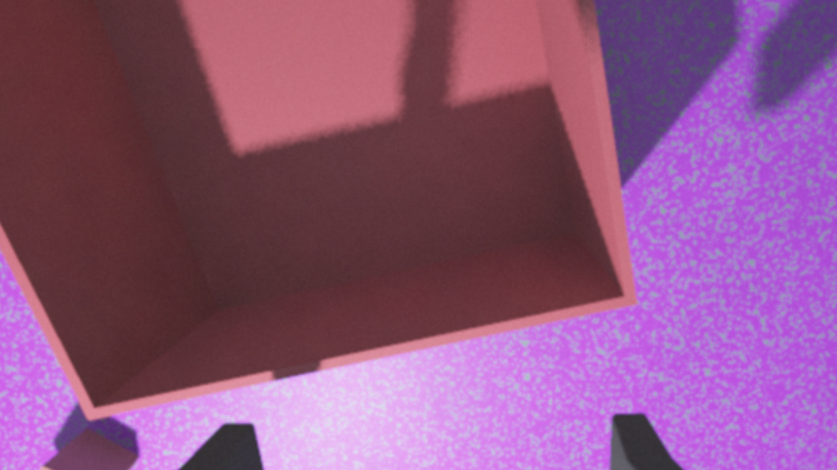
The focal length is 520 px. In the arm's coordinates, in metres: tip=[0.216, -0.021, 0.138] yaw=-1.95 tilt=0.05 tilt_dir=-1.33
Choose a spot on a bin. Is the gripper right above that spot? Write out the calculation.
Bin: pixel (262, 82)
Going straight down, the gripper lands at: (452, 309)
Error right in the picture ≈ -0.073 m
Error up in the picture ≈ 0.107 m
Picture right, in the arm's axes = (cos(yaw), sin(yaw)) = (cos(-1.95), sin(-1.95)) = (-0.370, -0.929)
Picture up, in the arm's axes = (-sin(yaw), cos(yaw)) = (0.929, -0.370)
Move = error right × picture right + error up × picture up = -0.073 × (-0.370, -0.929) + 0.107 × (0.929, -0.370) = (0.126, 0.028) m
Target = tip + move = (0.216, -0.021) + (0.126, 0.028) = (0.342, 0.007) m
Distance to move = √(0.126² + 0.028²) = 0.129 m
Lined up (within 0.02 m)? 0.129 ≥ 0.02, so no
